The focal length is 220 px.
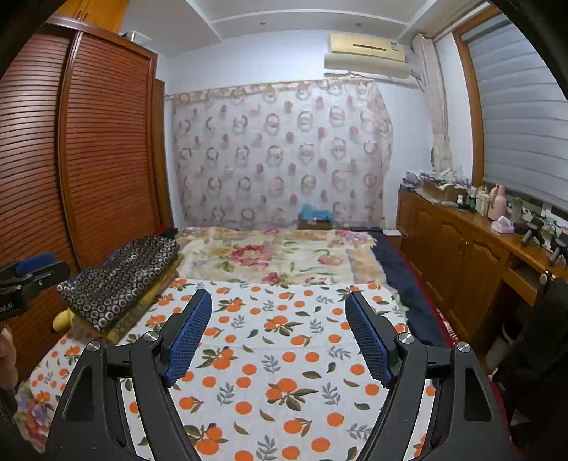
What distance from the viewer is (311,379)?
0.838 feet

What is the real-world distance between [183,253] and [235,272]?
1.241 feet

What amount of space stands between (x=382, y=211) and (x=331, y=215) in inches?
22.33

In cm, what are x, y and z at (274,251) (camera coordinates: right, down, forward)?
(-2.1, 10.0, 129.9)

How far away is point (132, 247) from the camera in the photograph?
1.627 feet

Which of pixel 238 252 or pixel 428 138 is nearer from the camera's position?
pixel 238 252

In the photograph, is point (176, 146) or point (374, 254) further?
point (176, 146)

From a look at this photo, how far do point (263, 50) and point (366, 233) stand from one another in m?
2.082

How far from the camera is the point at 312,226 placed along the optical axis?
1981 mm

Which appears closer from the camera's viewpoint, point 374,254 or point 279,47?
point 374,254

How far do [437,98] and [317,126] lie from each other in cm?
127.6

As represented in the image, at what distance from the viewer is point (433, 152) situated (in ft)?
5.567

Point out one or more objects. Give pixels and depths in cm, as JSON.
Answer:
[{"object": "floral blanket", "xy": [284, 255], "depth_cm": 124.9}]

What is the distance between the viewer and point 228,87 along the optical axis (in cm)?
184.2

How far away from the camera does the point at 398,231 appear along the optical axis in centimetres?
210.4

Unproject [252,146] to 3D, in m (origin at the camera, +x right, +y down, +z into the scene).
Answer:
(-0.261, -0.883, 2.048)

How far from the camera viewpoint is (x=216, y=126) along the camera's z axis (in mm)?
1998

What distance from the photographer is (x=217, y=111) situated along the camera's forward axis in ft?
6.366
